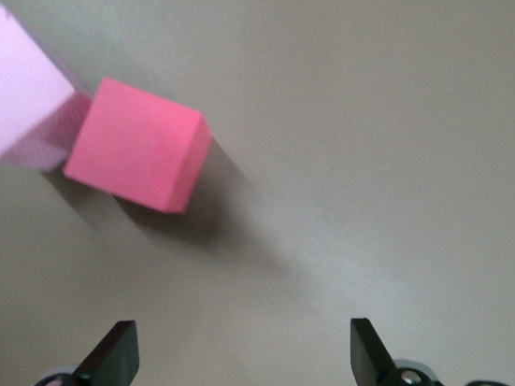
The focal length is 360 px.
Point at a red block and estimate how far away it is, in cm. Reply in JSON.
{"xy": [135, 146], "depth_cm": 19.7}
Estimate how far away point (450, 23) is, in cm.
27.8
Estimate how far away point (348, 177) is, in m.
0.266
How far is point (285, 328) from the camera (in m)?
0.258
